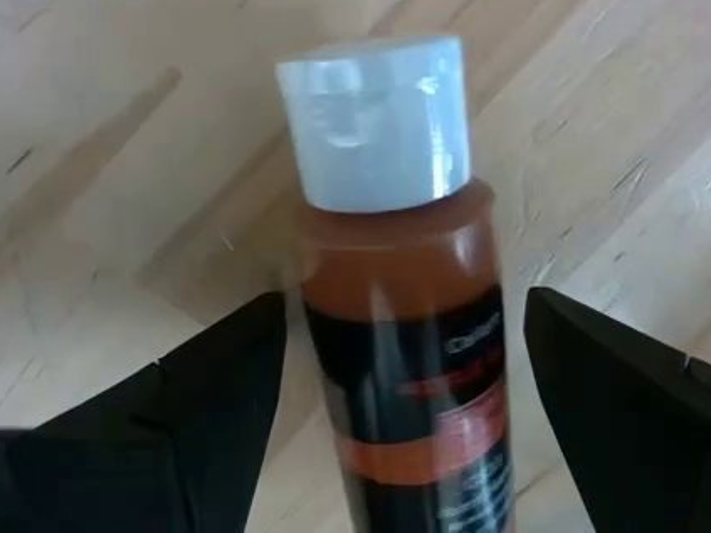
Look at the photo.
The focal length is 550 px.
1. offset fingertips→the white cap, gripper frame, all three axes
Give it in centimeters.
It needs 0.9 centimetres left, 4.6 centimetres up and 1.9 centimetres back.
